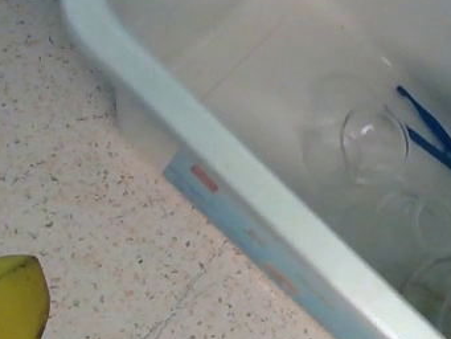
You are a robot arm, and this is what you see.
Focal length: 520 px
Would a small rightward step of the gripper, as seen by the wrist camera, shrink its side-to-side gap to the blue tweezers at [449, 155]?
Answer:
yes
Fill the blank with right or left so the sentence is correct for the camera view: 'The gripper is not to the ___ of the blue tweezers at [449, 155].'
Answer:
right
